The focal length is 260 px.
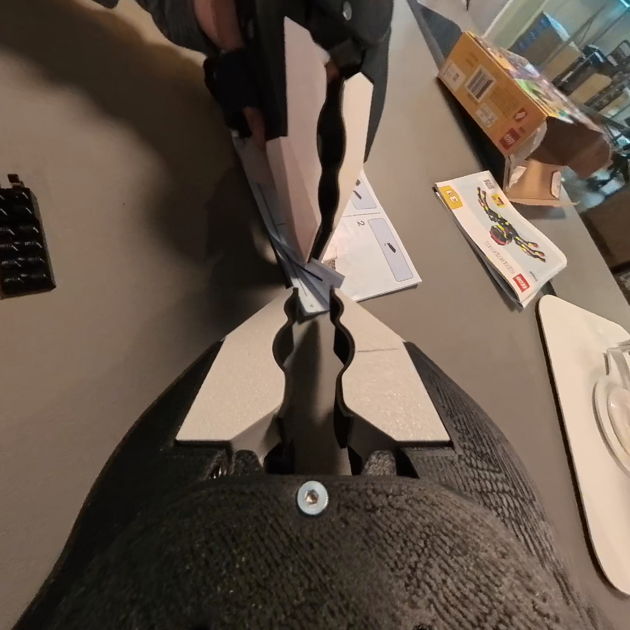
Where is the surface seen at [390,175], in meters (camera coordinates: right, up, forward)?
(0.068, 0.126, 0.238)

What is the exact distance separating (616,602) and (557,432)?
0.341 ft

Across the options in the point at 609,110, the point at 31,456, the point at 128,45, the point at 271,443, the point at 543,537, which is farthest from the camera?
the point at 609,110

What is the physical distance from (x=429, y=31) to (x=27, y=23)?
0.472m

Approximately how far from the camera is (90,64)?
16.2cm

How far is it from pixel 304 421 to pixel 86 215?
15.3 cm

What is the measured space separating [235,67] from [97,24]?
14.1 centimetres

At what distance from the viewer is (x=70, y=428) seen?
0.105 m

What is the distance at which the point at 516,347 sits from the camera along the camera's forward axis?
0.739 feet

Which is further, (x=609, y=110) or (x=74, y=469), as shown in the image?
(x=609, y=110)

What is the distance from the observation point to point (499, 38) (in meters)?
2.451

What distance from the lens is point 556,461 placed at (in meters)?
0.198

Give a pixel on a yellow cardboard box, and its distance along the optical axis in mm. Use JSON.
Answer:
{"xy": [491, 85], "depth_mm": 292}

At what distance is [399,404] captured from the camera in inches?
2.87

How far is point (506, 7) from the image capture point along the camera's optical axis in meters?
2.150

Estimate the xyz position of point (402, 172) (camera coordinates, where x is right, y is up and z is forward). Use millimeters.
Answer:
(81, 133, 246)

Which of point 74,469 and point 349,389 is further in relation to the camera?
point 74,469

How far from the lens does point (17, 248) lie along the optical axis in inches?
4.54
